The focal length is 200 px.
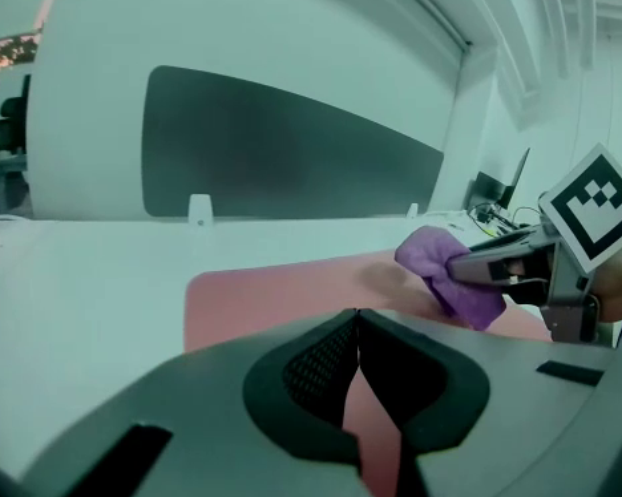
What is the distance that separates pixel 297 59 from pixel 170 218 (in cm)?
55.1

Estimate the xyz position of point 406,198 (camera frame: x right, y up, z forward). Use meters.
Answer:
(0.293, 0.151, 0.561)

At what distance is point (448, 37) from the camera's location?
20.65 inches

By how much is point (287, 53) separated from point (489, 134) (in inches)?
45.41

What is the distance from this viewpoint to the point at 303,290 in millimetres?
251

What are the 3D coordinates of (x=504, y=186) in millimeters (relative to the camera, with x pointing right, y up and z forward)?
(1288, 375, 919)

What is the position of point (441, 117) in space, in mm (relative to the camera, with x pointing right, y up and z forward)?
(685, 695, 779)

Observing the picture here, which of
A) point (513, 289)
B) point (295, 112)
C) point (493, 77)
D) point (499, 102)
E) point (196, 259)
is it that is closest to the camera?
point (513, 289)

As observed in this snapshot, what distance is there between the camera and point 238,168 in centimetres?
32.7

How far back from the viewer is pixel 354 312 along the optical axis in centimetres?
10.7

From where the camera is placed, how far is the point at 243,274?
259mm

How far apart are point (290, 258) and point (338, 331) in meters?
0.226

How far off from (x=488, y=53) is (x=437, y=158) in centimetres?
89.9

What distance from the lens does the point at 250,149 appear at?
0.317 meters

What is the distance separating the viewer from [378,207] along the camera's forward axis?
0.526m

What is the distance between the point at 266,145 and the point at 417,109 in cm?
81.9

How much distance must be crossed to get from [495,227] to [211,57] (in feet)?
3.869

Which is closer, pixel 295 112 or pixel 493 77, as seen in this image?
pixel 295 112

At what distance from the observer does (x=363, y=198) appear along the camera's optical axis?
48.5cm

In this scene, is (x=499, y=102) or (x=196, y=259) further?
(x=499, y=102)

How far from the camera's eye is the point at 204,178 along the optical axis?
31.2 cm

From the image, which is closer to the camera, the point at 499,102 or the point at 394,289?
the point at 394,289

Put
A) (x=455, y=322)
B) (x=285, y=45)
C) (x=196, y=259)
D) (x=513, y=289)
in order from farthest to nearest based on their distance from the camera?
(x=285, y=45), (x=196, y=259), (x=455, y=322), (x=513, y=289)
